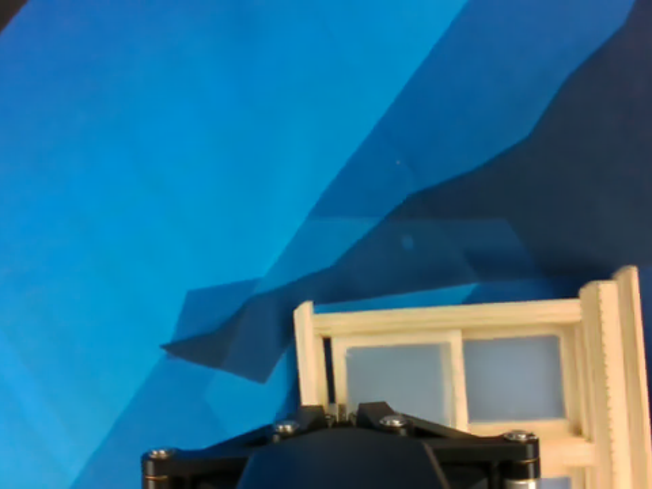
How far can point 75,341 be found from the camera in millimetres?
309

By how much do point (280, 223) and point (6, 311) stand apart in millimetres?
144

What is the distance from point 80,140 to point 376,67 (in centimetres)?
14.9

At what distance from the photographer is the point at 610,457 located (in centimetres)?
26.6

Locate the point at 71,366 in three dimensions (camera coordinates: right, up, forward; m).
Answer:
(-0.126, -0.060, 0.309)

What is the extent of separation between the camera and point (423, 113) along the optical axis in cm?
29.3

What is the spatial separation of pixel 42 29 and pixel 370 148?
0.170 metres

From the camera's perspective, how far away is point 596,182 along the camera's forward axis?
288 mm

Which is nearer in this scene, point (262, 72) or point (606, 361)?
point (606, 361)

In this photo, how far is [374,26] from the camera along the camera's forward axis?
29.4 centimetres

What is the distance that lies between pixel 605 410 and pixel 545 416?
2.8 cm

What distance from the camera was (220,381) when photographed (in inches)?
11.94

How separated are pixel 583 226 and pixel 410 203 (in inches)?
3.25

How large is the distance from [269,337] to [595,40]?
8.27 inches

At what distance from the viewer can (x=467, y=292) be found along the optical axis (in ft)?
0.963

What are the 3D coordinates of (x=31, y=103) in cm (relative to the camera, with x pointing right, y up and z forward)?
(-14.4, 6.9, 30.8)

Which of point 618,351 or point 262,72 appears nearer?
point 618,351

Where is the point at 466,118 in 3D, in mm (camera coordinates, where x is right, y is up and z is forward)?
(67, 60, 292)

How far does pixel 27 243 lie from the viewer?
0.310 metres

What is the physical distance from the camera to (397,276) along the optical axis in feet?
0.971
